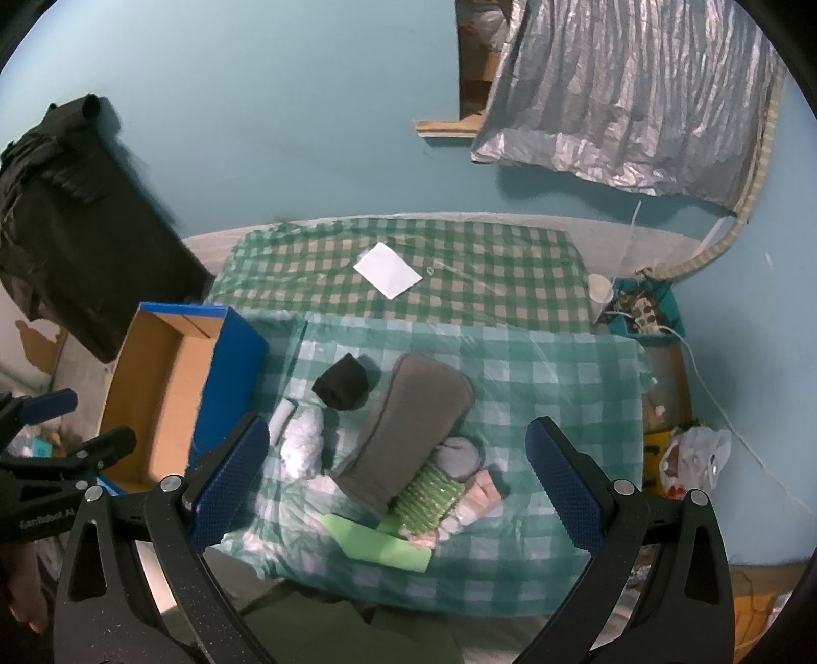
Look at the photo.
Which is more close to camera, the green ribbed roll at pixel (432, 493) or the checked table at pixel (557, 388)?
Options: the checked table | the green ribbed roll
the green ribbed roll
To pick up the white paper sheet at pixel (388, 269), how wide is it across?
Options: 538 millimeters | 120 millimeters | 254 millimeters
120 millimeters
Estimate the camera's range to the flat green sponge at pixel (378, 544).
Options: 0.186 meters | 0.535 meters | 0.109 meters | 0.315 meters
0.315 meters
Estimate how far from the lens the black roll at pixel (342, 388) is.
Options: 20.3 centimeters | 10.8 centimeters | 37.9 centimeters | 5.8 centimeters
37.9 centimeters
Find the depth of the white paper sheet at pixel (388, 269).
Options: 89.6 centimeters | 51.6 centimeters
89.6 centimeters
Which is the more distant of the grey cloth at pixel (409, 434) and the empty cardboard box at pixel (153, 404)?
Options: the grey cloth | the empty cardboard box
the empty cardboard box
